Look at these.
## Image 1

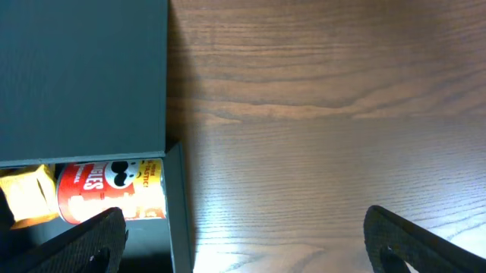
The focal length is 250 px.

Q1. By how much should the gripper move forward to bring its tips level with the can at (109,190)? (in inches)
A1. Around 4.5 in.

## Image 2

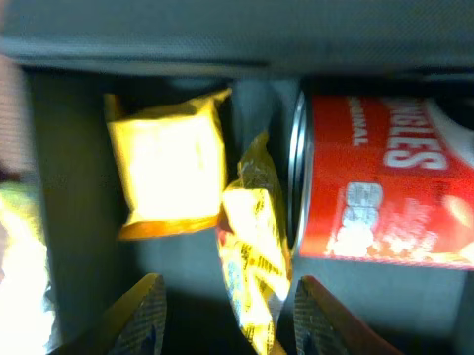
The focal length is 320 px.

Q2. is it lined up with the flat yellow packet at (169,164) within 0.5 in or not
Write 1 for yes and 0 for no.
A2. 0

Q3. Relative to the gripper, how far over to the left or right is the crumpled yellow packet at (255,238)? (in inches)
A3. 0.5 in right.

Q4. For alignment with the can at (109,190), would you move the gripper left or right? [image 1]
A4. Left.

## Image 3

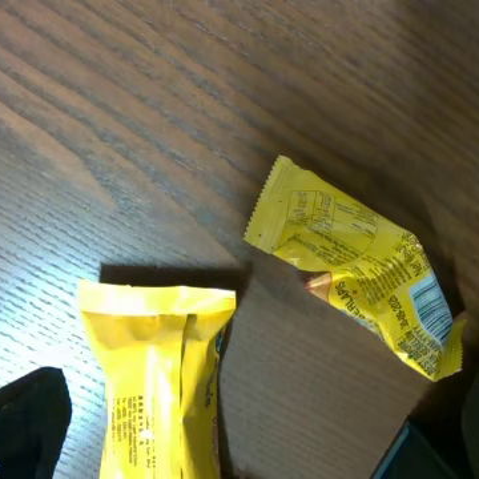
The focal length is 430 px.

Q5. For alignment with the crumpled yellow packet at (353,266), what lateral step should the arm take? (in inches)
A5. 1.5 in right.

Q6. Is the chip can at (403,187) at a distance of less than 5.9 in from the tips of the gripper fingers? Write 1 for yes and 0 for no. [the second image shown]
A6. 1

